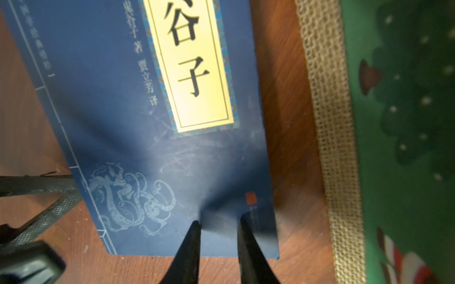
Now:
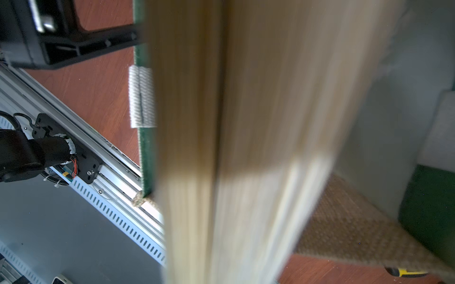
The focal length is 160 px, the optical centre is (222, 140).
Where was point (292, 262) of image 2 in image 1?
moved
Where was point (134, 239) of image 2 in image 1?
out of view
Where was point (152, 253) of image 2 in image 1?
moved
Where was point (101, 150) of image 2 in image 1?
out of view
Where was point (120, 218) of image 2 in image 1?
out of view
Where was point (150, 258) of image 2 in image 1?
moved
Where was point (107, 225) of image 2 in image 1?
out of view
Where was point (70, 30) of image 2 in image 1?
moved
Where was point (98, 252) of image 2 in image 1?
out of view
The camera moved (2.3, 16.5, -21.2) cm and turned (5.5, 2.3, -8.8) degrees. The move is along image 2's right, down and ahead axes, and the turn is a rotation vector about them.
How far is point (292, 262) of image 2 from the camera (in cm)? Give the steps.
In image 1: it moved, so can't triangulate
Estimated depth ≈ 6.9 cm
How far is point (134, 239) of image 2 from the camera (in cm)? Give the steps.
In image 1: out of view, so can't triangulate
Estimated depth ≈ 40.3 cm
